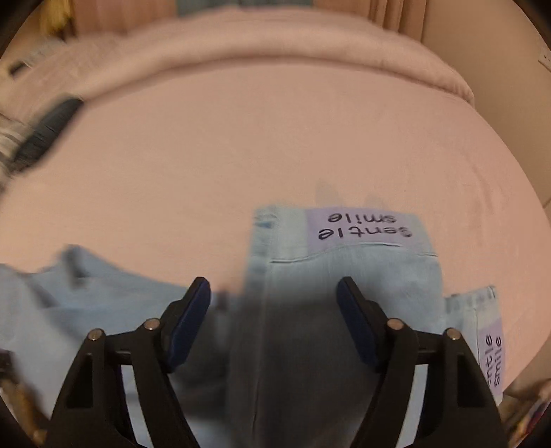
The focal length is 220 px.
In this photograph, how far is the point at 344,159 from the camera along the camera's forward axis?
20.7 centimetres

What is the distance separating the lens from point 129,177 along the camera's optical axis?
0.205 metres

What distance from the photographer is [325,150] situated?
21.4cm

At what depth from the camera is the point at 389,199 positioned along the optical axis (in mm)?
179

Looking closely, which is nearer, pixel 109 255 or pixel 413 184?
pixel 109 255

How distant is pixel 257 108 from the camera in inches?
10.46

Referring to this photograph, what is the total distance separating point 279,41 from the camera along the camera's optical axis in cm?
34.6

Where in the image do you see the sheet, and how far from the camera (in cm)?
(276, 135), 23.1 cm

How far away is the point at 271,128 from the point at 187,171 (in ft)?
0.357

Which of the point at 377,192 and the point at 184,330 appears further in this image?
the point at 377,192

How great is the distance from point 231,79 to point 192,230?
31.4 centimetres

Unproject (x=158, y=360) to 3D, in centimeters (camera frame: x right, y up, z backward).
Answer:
(-4.0, -4.6, -5.4)

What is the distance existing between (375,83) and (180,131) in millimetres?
367

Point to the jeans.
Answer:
(311, 288)

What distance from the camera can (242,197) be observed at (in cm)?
18.6

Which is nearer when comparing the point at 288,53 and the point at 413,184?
the point at 413,184

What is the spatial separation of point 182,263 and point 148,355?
10.3 cm

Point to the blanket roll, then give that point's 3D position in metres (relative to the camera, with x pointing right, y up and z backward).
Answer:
(276, 40), at (0.000, 0.399, -0.344)

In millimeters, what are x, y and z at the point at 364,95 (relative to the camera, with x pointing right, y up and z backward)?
(148, 216, -293)

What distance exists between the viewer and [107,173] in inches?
8.37
